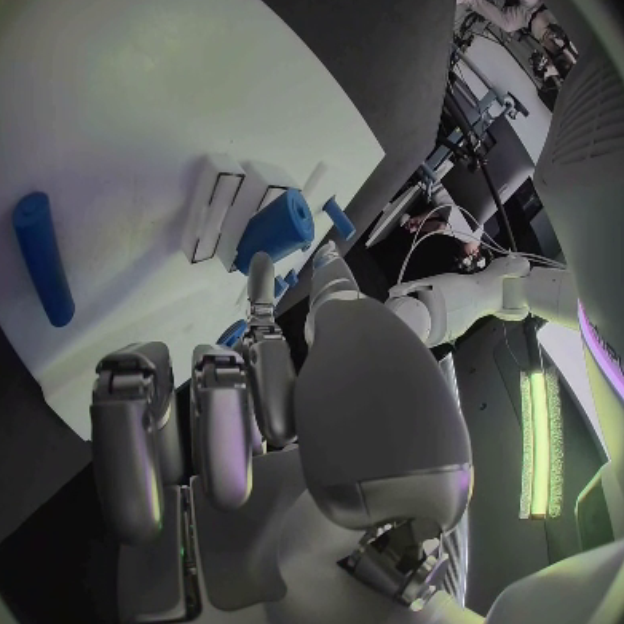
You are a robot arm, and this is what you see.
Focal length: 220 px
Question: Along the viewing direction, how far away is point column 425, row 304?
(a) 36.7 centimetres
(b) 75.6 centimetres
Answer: a

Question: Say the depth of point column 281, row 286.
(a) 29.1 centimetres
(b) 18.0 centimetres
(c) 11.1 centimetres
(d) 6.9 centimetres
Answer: a

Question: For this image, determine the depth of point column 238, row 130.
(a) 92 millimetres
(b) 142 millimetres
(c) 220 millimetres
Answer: a

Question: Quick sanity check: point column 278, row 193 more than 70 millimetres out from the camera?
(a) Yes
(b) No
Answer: a

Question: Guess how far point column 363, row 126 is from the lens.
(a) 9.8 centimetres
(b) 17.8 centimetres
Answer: b

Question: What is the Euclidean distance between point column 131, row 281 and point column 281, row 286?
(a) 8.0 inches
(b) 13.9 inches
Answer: a

